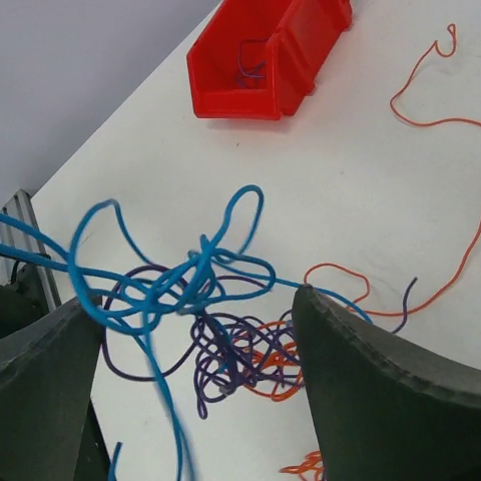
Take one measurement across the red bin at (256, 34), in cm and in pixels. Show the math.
Physical span ≈ 14.2 cm
Edges: (187, 60), (324, 60)
Span in the image = 324 - 187 = 137 px
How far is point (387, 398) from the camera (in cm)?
7.5
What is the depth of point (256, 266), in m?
0.369
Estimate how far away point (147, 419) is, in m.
0.355
